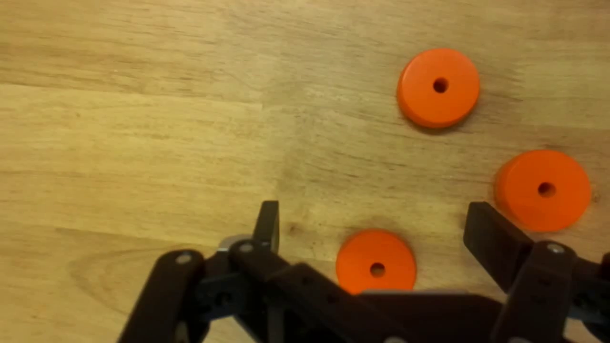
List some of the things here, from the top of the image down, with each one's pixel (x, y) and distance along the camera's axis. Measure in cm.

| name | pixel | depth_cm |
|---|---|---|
| orange round disc | [439, 87] | 16.5 |
| orange round disc | [541, 190] | 16.0 |
| orange round disc | [374, 258] | 16.1 |

